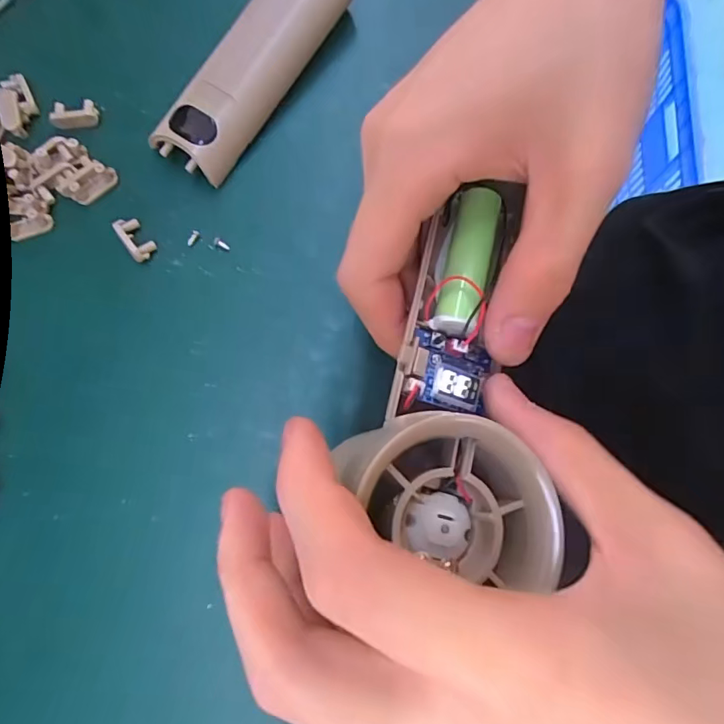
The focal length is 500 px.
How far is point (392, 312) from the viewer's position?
15.7 cm

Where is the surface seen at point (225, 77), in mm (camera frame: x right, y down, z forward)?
(-54, -113, 196)

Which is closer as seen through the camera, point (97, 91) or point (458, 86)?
point (458, 86)

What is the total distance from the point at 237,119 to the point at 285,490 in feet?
0.52

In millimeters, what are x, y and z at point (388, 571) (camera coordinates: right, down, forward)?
(5, 40, 95)

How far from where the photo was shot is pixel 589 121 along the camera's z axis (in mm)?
131

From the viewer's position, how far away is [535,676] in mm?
89

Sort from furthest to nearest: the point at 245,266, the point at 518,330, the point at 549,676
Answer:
the point at 245,266 → the point at 518,330 → the point at 549,676

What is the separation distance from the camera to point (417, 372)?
151mm

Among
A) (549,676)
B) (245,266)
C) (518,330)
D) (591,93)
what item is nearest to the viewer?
(549,676)

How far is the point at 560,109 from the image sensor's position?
13.0 cm

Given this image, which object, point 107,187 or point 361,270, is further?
point 107,187

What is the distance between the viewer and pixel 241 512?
0.439 feet

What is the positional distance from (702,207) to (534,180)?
0.26 m

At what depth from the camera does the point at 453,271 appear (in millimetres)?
168

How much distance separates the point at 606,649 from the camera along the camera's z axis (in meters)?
0.10

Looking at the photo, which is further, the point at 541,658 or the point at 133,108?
the point at 133,108

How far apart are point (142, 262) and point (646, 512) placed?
19.0cm

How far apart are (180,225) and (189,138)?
34mm

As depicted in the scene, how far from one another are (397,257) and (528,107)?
0.05 meters

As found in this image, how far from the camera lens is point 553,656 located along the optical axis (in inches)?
3.58

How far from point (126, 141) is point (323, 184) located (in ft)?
0.28

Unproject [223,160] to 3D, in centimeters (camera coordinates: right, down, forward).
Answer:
(-5.6, -8.1, 19.9)
